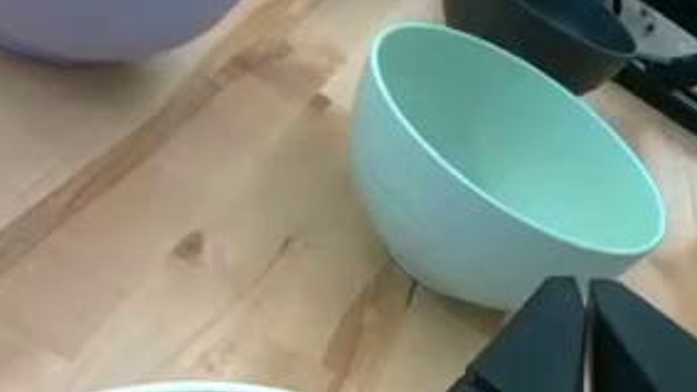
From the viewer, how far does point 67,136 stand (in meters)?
0.305

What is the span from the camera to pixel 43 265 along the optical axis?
25.6 centimetres

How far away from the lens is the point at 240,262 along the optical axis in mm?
290

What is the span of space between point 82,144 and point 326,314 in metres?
0.106

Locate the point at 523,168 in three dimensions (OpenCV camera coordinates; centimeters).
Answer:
(8.8, -1.4, 39.5)

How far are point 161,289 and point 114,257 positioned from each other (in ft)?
0.058

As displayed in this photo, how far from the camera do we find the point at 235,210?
31.1 cm

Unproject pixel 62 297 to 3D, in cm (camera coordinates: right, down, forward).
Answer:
(-8.0, 2.9, 25.0)

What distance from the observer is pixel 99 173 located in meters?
0.297

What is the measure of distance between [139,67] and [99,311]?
0.460 ft

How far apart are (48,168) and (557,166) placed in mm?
225

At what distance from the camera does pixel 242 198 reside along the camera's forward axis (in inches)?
12.57

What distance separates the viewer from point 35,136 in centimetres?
30.1

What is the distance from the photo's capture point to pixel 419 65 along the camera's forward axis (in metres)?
0.374

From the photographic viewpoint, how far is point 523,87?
0.401m

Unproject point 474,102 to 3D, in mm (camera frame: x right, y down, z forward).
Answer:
(63, -47, 395)
